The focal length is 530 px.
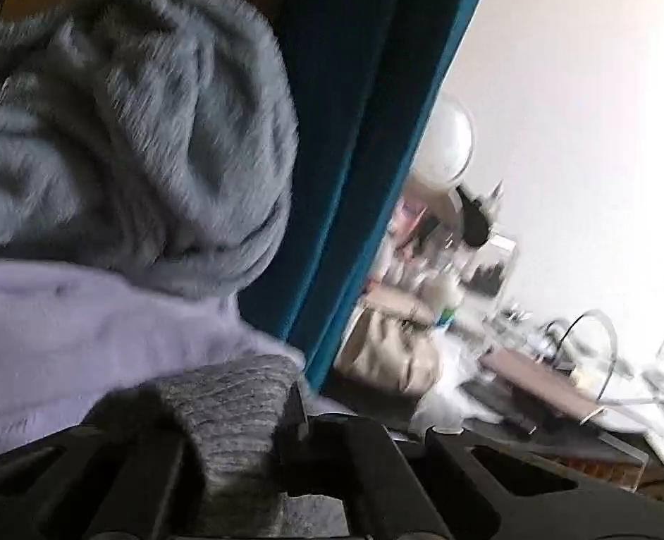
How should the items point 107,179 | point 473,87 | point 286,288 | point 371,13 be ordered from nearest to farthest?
point 107,179, point 371,13, point 286,288, point 473,87

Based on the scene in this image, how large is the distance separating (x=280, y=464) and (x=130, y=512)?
1.69 inches

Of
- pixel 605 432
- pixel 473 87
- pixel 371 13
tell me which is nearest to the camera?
pixel 371 13

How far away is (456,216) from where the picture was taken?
1.11 metres

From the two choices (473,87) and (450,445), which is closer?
(450,445)

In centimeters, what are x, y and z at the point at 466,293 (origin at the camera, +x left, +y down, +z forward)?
(-29.6, 5.1, 113.0)

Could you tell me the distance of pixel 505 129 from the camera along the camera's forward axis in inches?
45.53

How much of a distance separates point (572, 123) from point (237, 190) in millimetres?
1150

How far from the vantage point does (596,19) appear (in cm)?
110.4

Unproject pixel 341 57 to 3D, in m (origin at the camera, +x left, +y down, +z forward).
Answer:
(-0.011, -0.174, 0.411)

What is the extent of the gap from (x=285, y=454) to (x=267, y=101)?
0.23 meters

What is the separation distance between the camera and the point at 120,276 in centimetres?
31.5

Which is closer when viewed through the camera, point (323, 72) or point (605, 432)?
point (323, 72)

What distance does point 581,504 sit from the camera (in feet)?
0.22

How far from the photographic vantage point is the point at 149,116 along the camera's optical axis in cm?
25.5

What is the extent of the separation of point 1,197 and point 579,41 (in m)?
1.29

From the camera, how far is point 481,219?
3.519ft

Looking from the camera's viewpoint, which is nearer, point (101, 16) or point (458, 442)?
point (458, 442)

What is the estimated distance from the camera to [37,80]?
270 millimetres

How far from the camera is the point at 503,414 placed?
835mm

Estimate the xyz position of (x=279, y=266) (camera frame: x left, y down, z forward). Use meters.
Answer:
(0.047, -0.003, 0.475)

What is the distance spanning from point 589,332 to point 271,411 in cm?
152.6

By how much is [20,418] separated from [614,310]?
1553 millimetres
